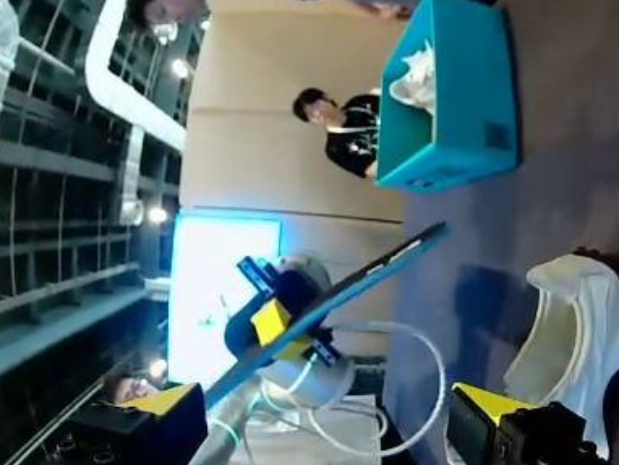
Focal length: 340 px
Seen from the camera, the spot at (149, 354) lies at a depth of 5.49 meters.
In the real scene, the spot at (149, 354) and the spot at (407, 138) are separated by 6.17 meters, point to point.
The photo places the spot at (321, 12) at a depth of 2.03 meters.
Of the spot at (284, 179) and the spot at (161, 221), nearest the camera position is the spot at (284, 179).
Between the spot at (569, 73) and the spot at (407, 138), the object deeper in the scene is the spot at (407, 138).
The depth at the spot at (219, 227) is 1.97 meters.
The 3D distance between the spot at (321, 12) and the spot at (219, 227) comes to 1.63 meters.
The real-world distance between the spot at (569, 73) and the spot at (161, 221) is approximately 6.12 meters.
